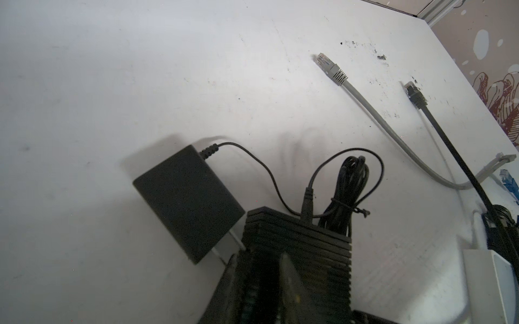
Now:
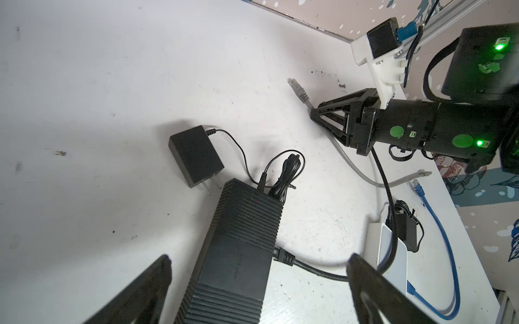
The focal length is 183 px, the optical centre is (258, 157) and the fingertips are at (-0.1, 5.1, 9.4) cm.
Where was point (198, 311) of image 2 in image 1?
out of view
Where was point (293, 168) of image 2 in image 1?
[359, 181]
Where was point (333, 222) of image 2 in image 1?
[417, 261]
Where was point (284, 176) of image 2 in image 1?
[343, 195]
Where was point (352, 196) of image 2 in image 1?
[431, 212]
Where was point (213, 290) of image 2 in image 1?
out of view
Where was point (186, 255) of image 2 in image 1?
out of view
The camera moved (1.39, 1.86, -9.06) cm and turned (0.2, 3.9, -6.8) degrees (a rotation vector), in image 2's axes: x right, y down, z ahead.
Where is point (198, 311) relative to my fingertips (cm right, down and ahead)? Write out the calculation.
In image 1: out of view, so can't triangulate
Depth ≈ 14.1 cm
Right of the camera ≈ -4.7 cm
Down from the camera ≈ 11.2 cm
Offset = (right, down, depth) - fingertips = (-4.7, 11.2, 14.1) - (-0.1, 5.1, 9.4) = (-4.6, 6.1, 4.7) cm
Is that point where the fingertips would close? no
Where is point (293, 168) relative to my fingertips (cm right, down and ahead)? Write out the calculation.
In image 1: (359, 181)
Lens distortion: small
Corrected for the turn = (359, 181) rotated by (-0.2, -3.9, 6.8) degrees = (340, 192)
Parallax in x = 340 - 293 = 47 px
Pixels from centre = 340 - 258 = 82 px
Depth = (focal length × move right - pixels from centre × move ahead) / parallax = (183 × 1.39 - 82 × (-9.06)) / 47 = (254.37 - (-742.92)) / 47 = 997.29 / 47 = 21.2 cm
Right of the camera = (x - centre x) × depth / focal length = (293 - 258) × 21.2 / 183 = 4.1 cm
Down from the camera = (y - centre y) × depth / focal length = (168 - 157) × 21.2 / 183 = 1.3 cm
Offset = (right, down, depth) - fingertips = (4.1, 1.3, 21.2) - (-0.1, 5.1, 9.4) = (4.2, -3.8, 11.8) cm
Is that point where the fingertips would close? no
